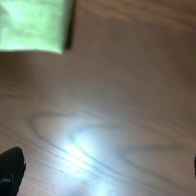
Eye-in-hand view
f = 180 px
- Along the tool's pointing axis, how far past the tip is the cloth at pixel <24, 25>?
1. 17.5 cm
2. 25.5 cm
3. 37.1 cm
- 2
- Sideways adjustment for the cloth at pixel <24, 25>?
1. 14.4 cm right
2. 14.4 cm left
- 2
